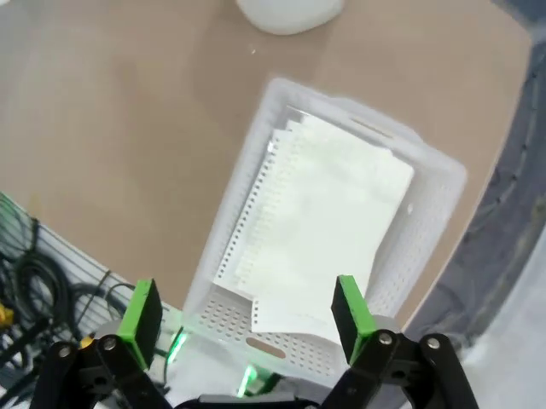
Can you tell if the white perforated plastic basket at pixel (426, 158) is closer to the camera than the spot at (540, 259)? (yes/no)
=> Yes
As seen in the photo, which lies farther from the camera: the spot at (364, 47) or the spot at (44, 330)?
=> The spot at (44, 330)
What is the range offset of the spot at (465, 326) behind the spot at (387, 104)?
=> 916 mm
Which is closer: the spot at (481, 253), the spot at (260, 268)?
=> The spot at (260, 268)
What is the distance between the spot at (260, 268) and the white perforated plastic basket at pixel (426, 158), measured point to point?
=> 232 mm
